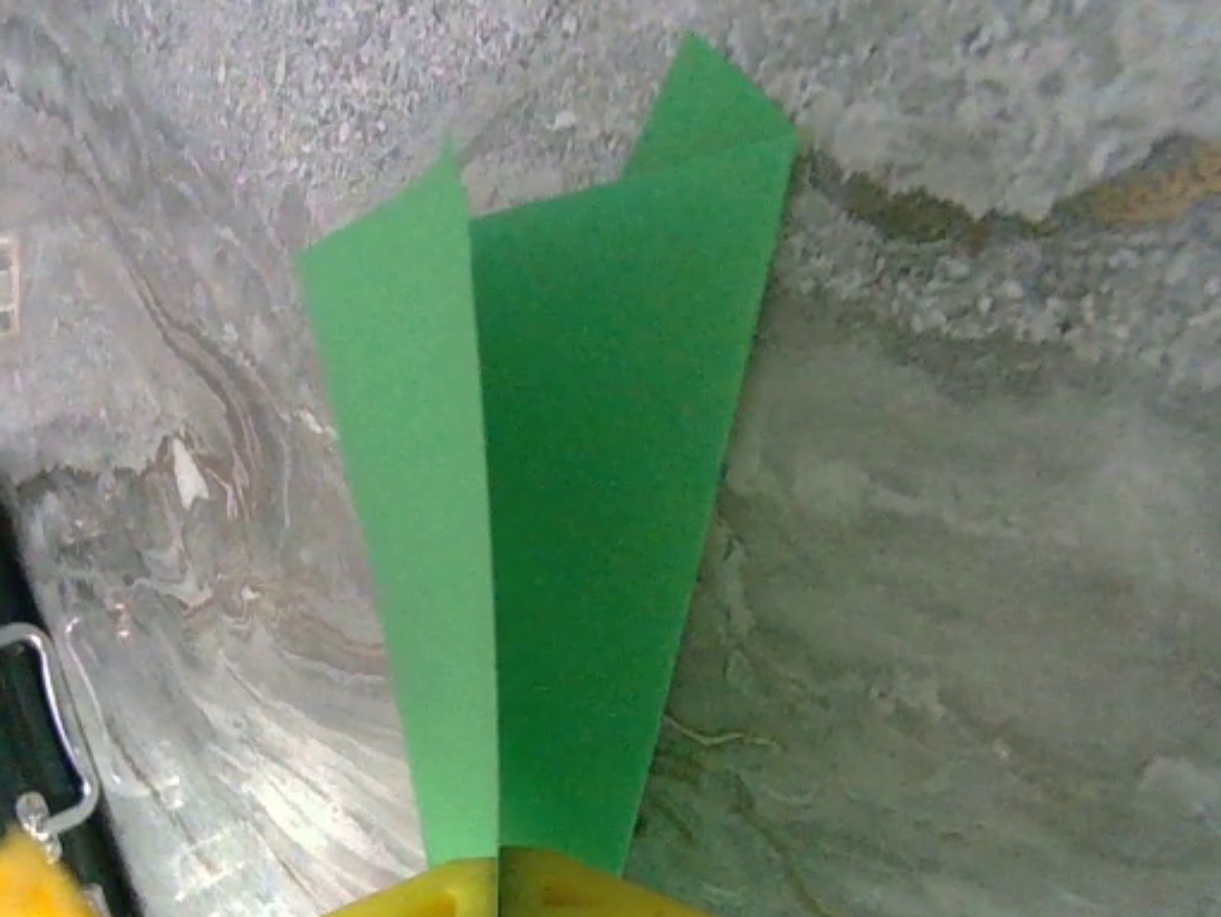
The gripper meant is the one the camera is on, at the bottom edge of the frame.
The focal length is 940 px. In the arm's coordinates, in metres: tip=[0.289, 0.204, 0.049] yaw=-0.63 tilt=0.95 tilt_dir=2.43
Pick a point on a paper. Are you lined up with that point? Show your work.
Paper: at (559, 499)
Spot straight below the gripper: (728, 776)
Offset right in the picture ≈ -0.029 m
Offset up in the picture ≈ 0.027 m
Picture right, in the arm's axes = (cos(yaw), sin(yaw)) = (cos(-0.63), sin(-0.63)) = (0.808, -0.589)
Picture up, in the arm's axes = (-sin(yaw), cos(yaw)) = (0.589, 0.808)
Move = offset right × picture right + offset up × picture up = -0.029 × (0.808, -0.589) + 0.027 × (0.589, 0.808) = (-0.008, 0.039) m
Target = tip + move = (0.289, 0.204) + (-0.008, 0.039) = (0.281, 0.243) m
Length of the move = √((-0.008)² + 0.039²) = 0.040 m
Lined up (within 0.02 m)? 0.040 ≥ 0.02, so no
